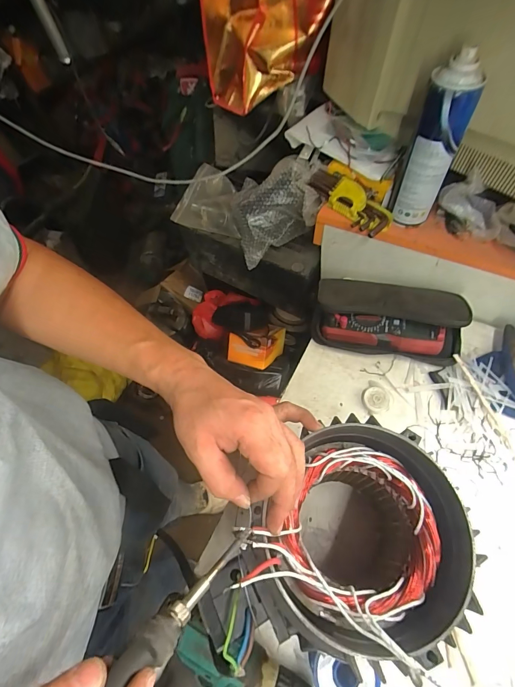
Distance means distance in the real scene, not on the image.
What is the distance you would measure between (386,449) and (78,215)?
1893 millimetres

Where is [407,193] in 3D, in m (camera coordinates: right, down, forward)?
(0.225, -0.224, 0.505)

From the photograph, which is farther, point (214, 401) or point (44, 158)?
point (44, 158)

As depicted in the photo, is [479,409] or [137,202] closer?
[479,409]

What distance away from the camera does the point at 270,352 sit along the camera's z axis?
86.2cm

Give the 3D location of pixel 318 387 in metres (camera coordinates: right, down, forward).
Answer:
(0.097, 0.071, 0.540)

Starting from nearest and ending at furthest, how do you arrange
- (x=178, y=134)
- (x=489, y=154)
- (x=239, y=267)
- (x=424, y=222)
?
(x=489, y=154) → (x=424, y=222) → (x=239, y=267) → (x=178, y=134)

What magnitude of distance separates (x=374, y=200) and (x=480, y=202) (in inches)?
6.20

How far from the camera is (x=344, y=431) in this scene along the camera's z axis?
0.319m

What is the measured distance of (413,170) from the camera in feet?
1.557

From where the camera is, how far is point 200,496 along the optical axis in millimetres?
1116

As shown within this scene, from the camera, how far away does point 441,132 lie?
0.428 meters

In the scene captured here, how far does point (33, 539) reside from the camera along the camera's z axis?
261 mm

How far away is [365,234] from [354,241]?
0.030m

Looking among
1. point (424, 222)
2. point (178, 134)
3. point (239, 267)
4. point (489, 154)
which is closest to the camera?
point (489, 154)

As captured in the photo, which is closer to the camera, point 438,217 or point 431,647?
point 431,647

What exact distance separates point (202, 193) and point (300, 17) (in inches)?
14.18

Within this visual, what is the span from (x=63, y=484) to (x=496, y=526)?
51.0cm

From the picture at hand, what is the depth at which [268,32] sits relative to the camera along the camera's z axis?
1.834 ft

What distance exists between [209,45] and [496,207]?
23.63 inches

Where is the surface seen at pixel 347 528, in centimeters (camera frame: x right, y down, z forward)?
(11.8, 24.1, 44.1)

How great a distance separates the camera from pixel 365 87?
644 mm

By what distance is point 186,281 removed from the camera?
1.109 meters
